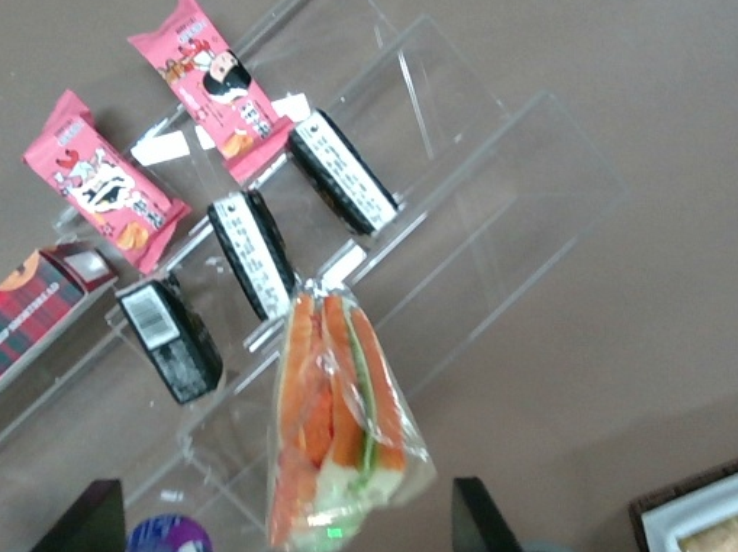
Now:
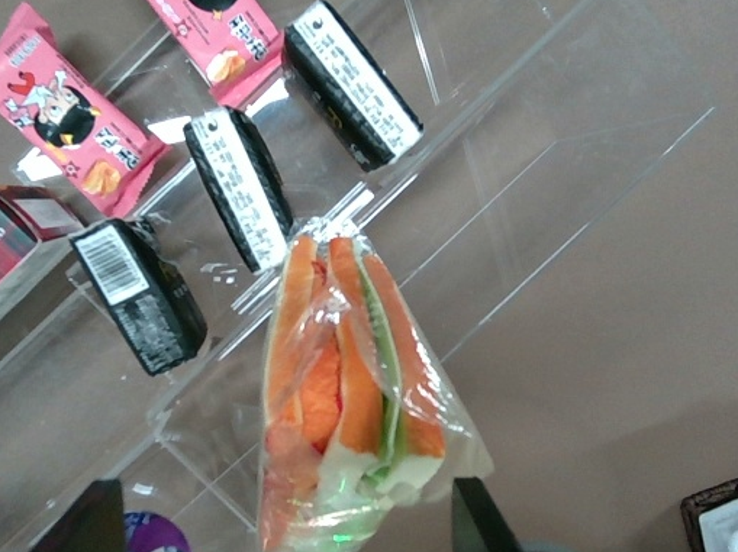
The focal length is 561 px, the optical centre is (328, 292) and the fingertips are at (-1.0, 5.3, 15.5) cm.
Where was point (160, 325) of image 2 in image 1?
[188, 364]
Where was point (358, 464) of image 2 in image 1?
[345, 476]
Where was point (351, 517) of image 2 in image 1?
[341, 518]
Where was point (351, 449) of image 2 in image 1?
[340, 465]
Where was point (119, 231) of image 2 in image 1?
[156, 290]
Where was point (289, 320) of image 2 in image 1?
[294, 367]
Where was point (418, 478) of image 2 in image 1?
[386, 487]
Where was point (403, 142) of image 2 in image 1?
[382, 219]
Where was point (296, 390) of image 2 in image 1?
[301, 423]
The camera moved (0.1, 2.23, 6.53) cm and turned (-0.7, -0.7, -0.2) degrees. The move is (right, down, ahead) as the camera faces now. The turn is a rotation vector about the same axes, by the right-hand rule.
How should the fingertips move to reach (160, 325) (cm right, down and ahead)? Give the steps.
Same point in image 1: (188, 364)
Lens distortion: small
Without the rotation = (188, 364) rotated by (0.7, 0.7, 0.2) degrees = (195, 356)
Shift in x = 195 - 160 = 35 px
Pixels from centre = 195 - 328 = -133 px
Depth = (focal length · move right - pixels from centre · move ahead) / shift = (561 · 0.1 - (-133) · 6.53) / 35 = (56.1 - (-868.49)) / 35 = 924.59 / 35 = 26.4 cm
Right of the camera = (x - centre x) · depth / focal length = (160 - 328) · 26.4 / 561 = -7.9 cm
Down from the camera = (y - centre y) · depth / focal length = (325 - 292) · 26.4 / 561 = 1.6 cm
Offset = (right, down, depth) - fingertips = (-7.9, 1.6, 26.4) - (-1.0, 5.3, 15.5) = (-6.9, -3.7, 10.9) cm
Between the fingers? no
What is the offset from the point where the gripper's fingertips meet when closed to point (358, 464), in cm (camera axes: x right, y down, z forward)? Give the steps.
Same point in image 1: (345, 476)
Lens distortion: small
Without the rotation = (345, 476) rotated by (0.7, 0.7, 0.2) degrees = (351, 469)
Shift in x = 351 - 358 = -7 px, too small to triangulate
Depth by eye ≈ 15.2 cm
Right of the camera = (x - centre x) · depth / focal length = (358 - 328) · 15.2 / 561 = 0.8 cm
Down from the camera = (y - centre y) · depth / focal length = (464 - 292) · 15.2 / 561 = 4.7 cm
Offset = (right, down, depth) - fingertips = (0.8, 4.7, 15.2) - (-1.0, 5.3, 15.5) = (1.8, -0.6, -0.3) cm
Between the fingers? yes
